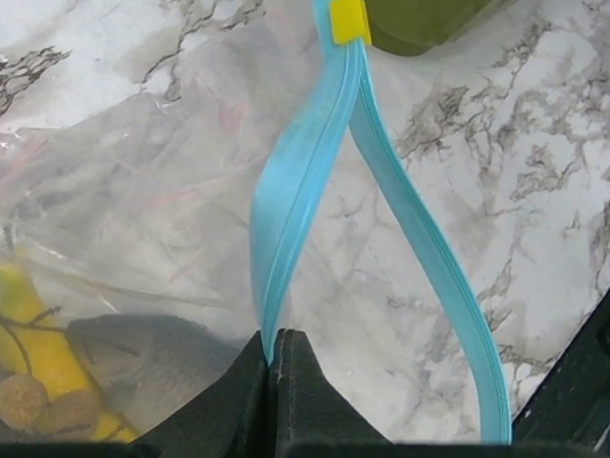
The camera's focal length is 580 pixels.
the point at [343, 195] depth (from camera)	40.5 cm
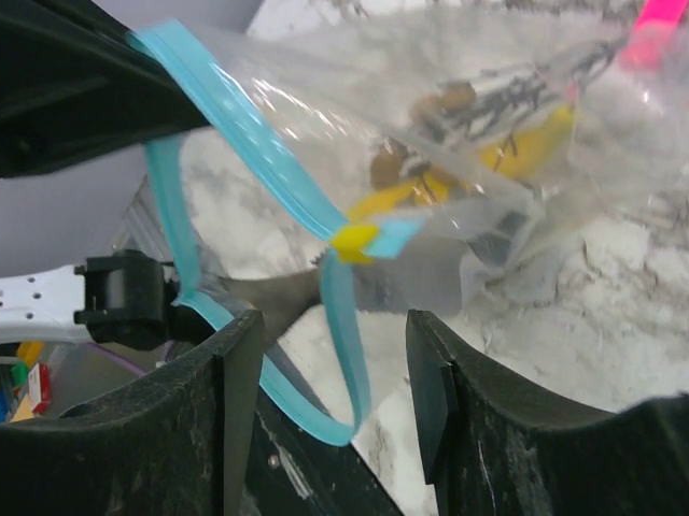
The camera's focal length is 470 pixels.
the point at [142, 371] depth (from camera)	60.7 cm
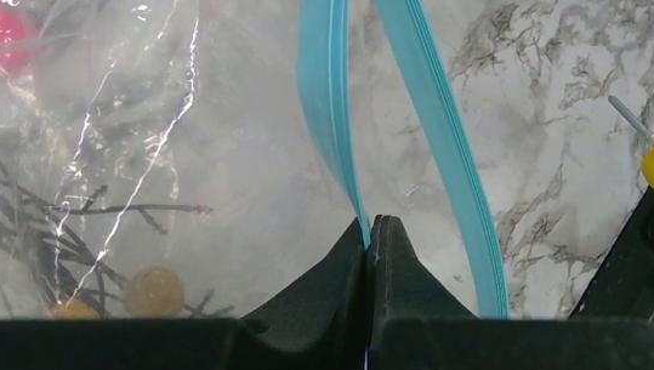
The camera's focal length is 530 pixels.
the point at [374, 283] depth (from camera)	9.9 cm
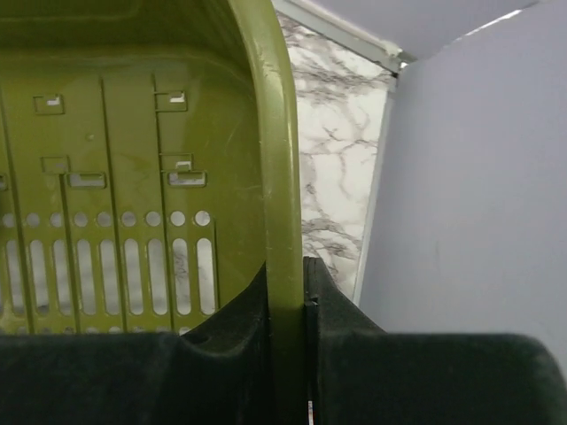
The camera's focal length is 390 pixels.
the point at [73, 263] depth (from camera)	21.8 cm
